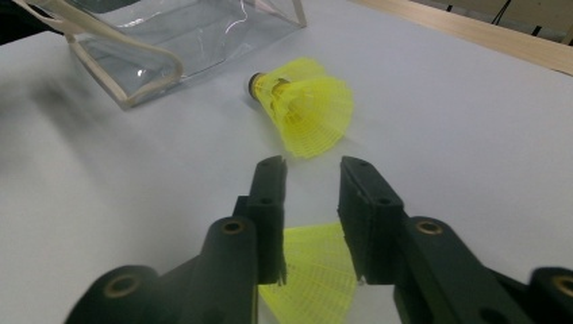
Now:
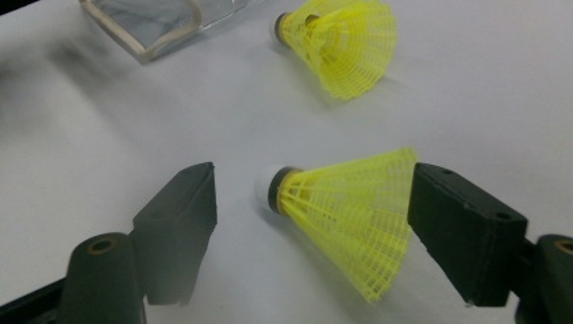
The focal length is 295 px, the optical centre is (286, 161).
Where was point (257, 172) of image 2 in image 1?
hidden
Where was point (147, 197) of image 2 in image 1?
[116, 245]
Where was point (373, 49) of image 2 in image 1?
[334, 112]
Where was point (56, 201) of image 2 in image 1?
[23, 246]
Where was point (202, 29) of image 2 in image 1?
[182, 79]
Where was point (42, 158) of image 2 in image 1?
[14, 200]
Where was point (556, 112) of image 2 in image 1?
[484, 179]
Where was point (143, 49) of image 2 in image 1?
[126, 96]
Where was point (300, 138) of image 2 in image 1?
hidden
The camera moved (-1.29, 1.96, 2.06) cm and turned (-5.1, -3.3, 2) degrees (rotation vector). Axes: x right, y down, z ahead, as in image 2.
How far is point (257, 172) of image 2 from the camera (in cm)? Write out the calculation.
Same point in image 1: hidden, so can't triangulate
Estimated depth: about 18.7 cm
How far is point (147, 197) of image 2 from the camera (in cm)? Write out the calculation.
Same point in image 1: (116, 245)
Lens distortion: small
Without the rotation = (116, 245) rotated by (5.1, 3.3, -2) degrees = (144, 220)
Parallax in y = 220 - 197 = 23 px
Pixels from centre = 220 - 161 = 59 px
Depth = (focal length * move down - pixels from centre * move ahead) / parallax = (295 * 1.96 - 59 * 2.06) / 23 = (578.2 - 121.54) / 23 = 456.66 / 23 = 19.9 cm
